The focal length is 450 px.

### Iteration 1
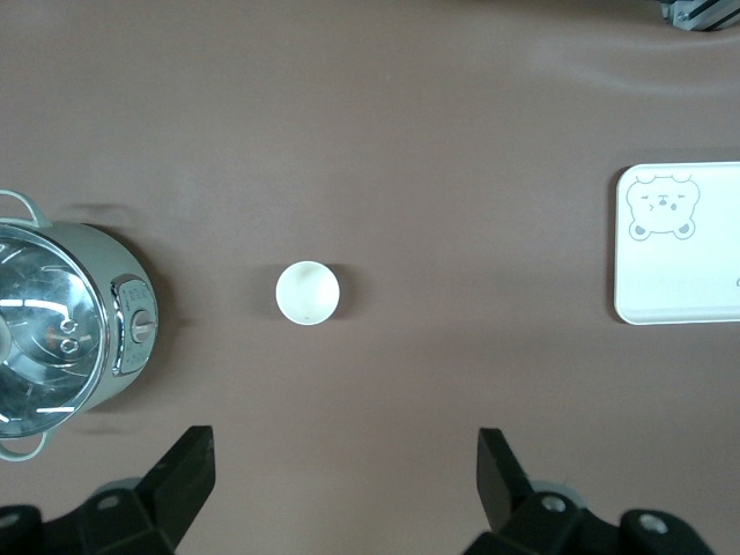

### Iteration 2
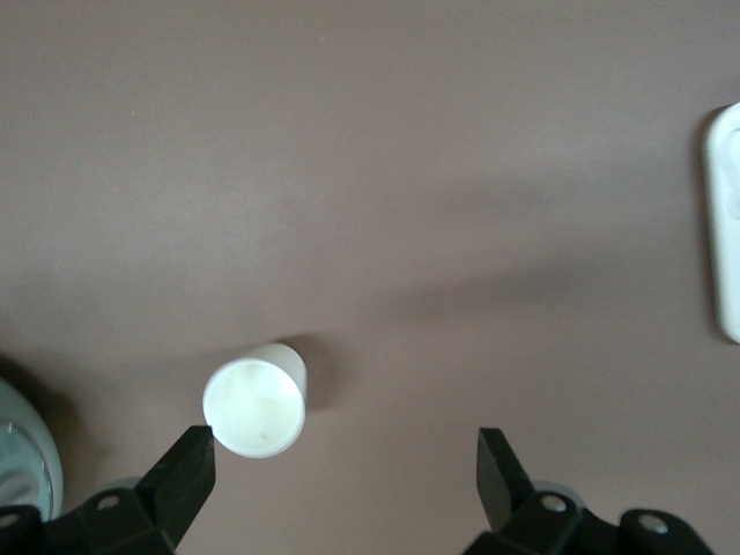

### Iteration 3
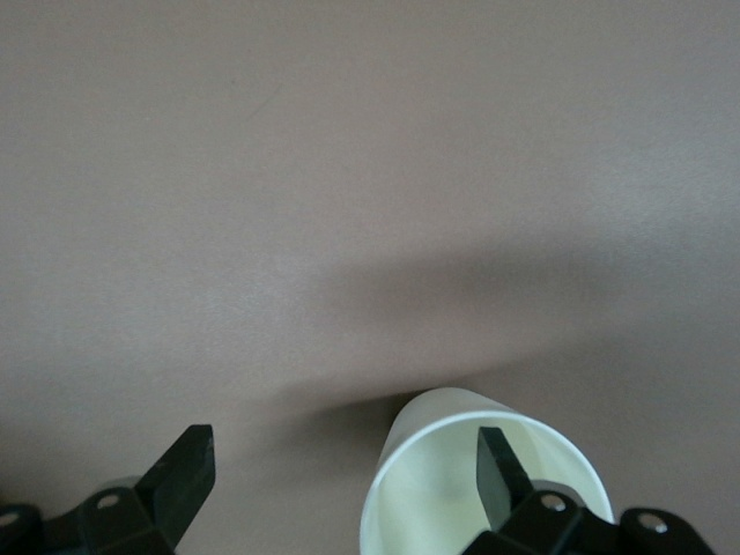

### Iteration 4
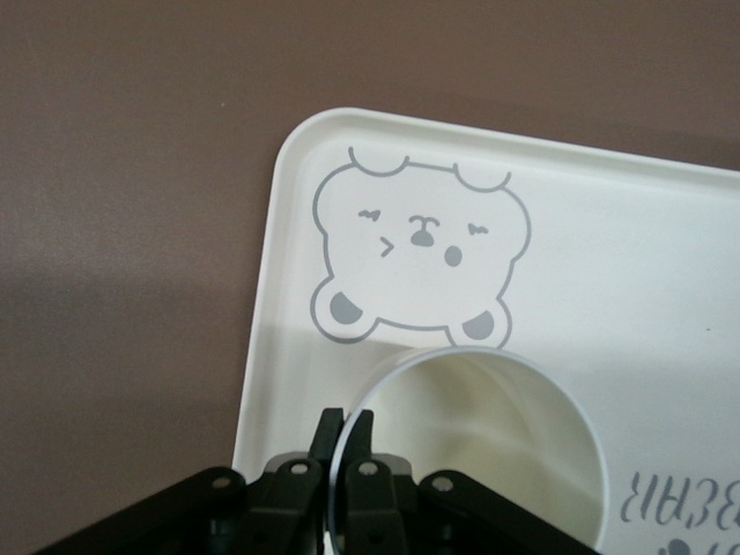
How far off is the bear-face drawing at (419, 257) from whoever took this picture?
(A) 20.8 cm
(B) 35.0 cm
A
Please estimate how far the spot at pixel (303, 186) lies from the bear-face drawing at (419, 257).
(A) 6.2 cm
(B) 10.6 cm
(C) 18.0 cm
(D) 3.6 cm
A
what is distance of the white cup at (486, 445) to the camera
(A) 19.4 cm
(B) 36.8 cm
A
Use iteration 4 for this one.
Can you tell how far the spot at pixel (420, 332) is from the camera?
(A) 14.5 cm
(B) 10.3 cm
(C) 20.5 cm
C
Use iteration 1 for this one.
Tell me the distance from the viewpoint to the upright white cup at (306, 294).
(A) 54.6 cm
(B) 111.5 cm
A
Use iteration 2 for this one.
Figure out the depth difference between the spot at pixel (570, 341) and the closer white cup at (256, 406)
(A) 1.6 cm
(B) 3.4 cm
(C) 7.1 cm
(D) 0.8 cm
C
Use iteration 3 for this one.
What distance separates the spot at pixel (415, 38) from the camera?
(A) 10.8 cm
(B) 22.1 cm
B
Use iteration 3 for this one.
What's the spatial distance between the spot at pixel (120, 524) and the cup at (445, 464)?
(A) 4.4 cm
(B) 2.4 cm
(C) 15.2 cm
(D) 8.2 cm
C
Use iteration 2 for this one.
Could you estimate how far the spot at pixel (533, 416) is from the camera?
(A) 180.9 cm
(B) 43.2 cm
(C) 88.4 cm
B
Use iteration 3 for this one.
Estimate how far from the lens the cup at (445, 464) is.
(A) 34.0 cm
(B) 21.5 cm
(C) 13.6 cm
B
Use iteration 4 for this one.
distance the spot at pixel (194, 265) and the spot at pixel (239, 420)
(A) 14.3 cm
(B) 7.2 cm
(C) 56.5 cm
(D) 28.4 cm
B
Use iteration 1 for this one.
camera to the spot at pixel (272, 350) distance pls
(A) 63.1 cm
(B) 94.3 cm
A
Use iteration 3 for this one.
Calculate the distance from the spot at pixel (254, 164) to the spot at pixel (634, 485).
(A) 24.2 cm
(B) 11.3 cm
A
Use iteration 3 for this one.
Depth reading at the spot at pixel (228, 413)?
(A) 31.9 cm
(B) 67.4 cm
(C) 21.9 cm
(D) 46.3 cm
C
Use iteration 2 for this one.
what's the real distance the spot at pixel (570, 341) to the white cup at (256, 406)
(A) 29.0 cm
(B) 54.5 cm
A
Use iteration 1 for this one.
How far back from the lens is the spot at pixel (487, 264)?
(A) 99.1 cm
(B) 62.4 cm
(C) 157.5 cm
B
